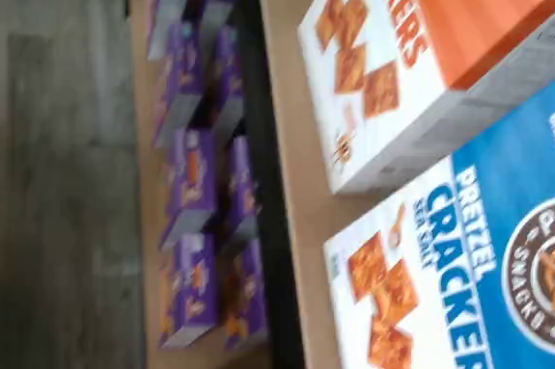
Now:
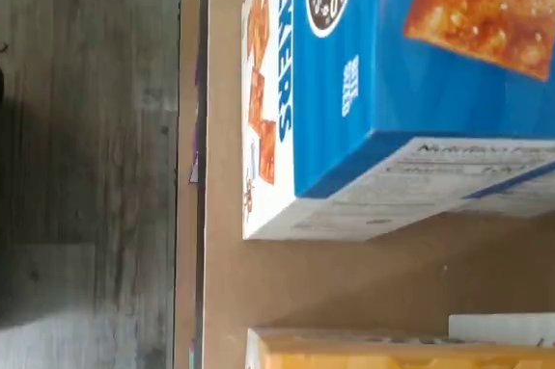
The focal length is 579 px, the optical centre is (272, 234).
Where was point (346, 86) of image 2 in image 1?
out of view
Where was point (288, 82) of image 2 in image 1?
[481, 365]
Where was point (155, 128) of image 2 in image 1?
[116, 292]
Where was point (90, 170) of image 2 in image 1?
[48, 341]
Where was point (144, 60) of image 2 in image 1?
[101, 224]
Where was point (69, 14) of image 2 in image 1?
[22, 185]
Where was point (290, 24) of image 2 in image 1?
[473, 315]
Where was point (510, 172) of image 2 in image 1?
out of view
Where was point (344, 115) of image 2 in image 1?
out of view
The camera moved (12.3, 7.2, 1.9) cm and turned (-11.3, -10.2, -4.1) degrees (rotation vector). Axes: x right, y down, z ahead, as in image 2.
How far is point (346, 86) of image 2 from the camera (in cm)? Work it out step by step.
Same point in image 1: out of view, so can't triangulate
Depth: about 15.0 cm
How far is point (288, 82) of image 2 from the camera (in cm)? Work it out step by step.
Same point in image 1: (481, 365)
Lens distortion: small
Corrected for the turn = (481, 365) rotated by (11.3, 10.2, 4.1) degrees = (592, 273)
Shift in x = 592 - 288 = 304 px
Pixels from centre = 592 - 272 = 320 px
Depth = (focal length * move right - pixels from centre * move ahead) / shift = (579 * 12.3 - 320 * 1.9) / 304 = (7121.7 - 608) / 304 = 6513.7 / 304 = 21.4 cm
